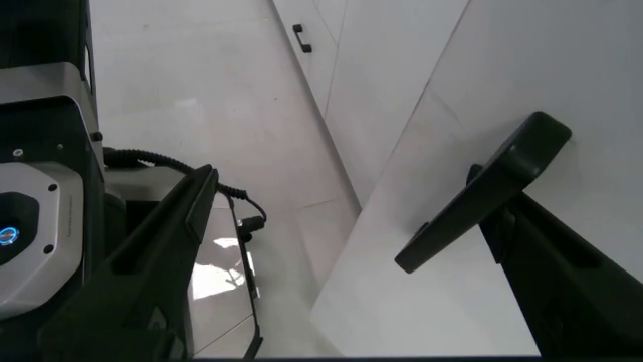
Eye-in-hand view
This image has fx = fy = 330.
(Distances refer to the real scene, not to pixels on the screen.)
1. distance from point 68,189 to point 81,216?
About 2.4 cm.
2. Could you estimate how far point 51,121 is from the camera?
About 29.6 cm.
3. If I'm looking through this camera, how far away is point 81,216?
About 27.2 cm.
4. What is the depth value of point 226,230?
About 53.8 cm.
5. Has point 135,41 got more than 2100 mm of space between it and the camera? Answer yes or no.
No.
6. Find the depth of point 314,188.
About 84.8 cm.
